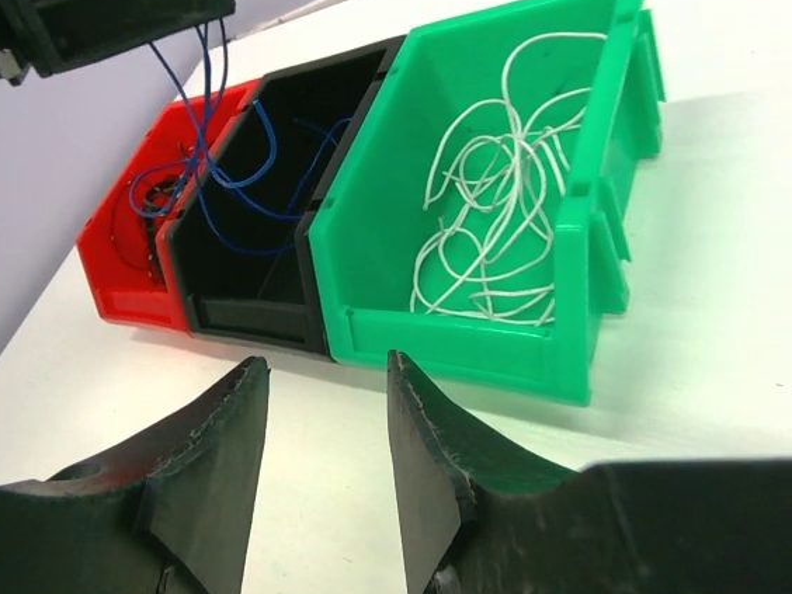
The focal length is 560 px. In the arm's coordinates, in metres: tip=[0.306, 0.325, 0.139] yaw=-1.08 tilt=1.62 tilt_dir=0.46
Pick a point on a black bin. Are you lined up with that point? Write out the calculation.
Black bin: at (325, 89)
Where the gripper would land, going straight down: (486, 508)
Offset right in the picture ≈ -0.031 m
Offset up in the picture ≈ 0.254 m
Picture right, in the arm's axes = (cos(yaw), sin(yaw)) = (cos(-1.08), sin(-1.08)) = (0.471, -0.882)
Picture up, in the arm's axes = (-sin(yaw), cos(yaw)) = (0.882, 0.471)
Move = offset right × picture right + offset up × picture up = -0.031 × (0.471, -0.882) + 0.254 × (0.882, 0.471) = (0.209, 0.147) m
Goal = tip + move = (0.306, 0.325) + (0.209, 0.147) = (0.515, 0.472) m
Length of the move = √(0.209² + 0.147²) = 0.256 m
Lined up (within 0.02 m)? 0.256 ≥ 0.02, so no
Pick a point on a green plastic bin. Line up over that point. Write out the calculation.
Green plastic bin: at (372, 226)
Where the gripper would land, going straight down: (486, 508)
Offset right in the picture ≈ -0.013 m
Offset up in the picture ≈ 0.124 m
Picture right, in the arm's axes = (cos(yaw), sin(yaw)) = (cos(-1.08), sin(-1.08)) = (0.471, -0.882)
Picture up, in the arm's axes = (-sin(yaw), cos(yaw)) = (0.882, 0.471)
Move = offset right × picture right + offset up × picture up = -0.013 × (0.471, -0.882) + 0.124 × (0.882, 0.471) = (0.103, 0.070) m
Goal = tip + move = (0.306, 0.325) + (0.103, 0.070) = (0.409, 0.395) m
Length of the move = √(0.103² + 0.070²) = 0.125 m
Already lined up (within 0.02 m)? 0.125 ≥ 0.02, so no
